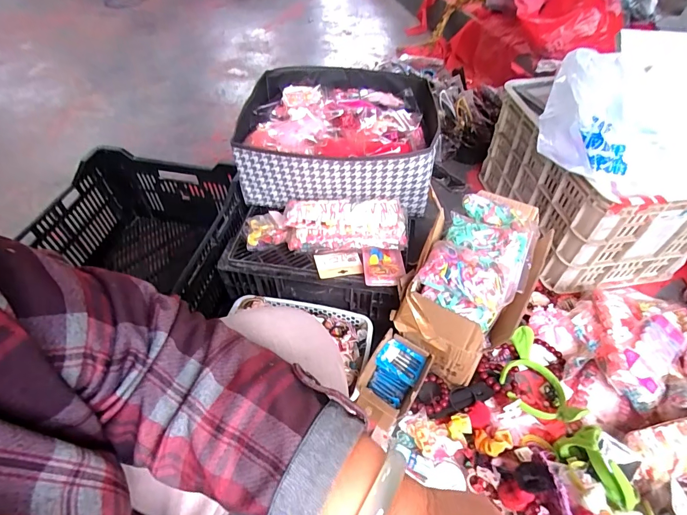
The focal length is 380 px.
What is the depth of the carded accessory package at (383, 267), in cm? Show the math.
Edge pixels: (362, 267), (404, 267)
Real span ≈ 8.1 cm
Span in pixels = 404 − 362 = 42 px
Distance from the camera = focal length × real span / span in pixels = 380 × 8.1 / 42 = 73.3 cm
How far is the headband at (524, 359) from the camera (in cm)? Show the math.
Edge pixels: (515, 330), (577, 420)
Real span ≈ 21.7 cm
Span in pixels = √((577 − 515)² + (420 − 330)²) = 109 px
Distance from the camera = focal length × real span / span in pixels = 380 × 21.7 / 109 = 75.7 cm
